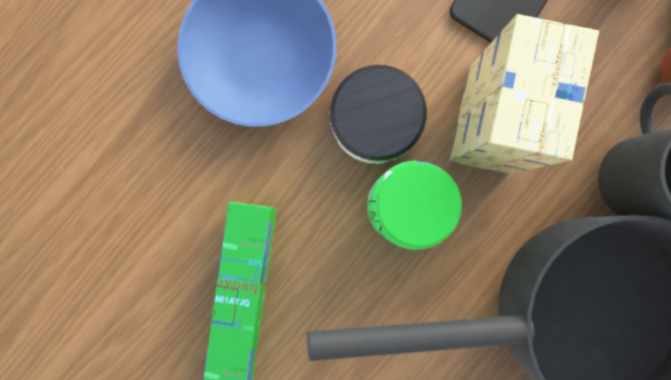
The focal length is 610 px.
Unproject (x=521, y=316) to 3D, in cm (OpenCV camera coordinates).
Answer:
(14.4, 9.8, 47.5)

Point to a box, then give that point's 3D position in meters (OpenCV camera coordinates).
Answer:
(238, 306), at (-0.083, 0.100, 0.518)

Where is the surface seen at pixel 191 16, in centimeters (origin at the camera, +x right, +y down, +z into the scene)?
(-12.9, -15.5, 54.3)

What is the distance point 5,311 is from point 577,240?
1.750 feet

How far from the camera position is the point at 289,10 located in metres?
0.562

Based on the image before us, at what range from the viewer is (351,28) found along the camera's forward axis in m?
0.571

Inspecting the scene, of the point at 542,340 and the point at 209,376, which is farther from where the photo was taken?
the point at 542,340

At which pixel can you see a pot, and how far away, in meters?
(580, 316), 0.556 meters

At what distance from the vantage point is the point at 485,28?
1.844ft

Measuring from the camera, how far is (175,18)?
1.880 ft

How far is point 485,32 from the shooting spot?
0.562m

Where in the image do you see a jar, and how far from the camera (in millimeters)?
(414,205), 461 millimeters

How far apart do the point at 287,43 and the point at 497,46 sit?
20.0 cm

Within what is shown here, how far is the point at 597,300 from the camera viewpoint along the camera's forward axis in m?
0.557

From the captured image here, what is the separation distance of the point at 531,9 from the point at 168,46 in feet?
1.106

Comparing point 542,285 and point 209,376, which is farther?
point 542,285

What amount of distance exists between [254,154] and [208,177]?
0.048 metres

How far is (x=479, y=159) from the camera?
507 mm

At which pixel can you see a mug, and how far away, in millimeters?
(645,161), 481 millimeters

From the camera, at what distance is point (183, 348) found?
0.562 metres
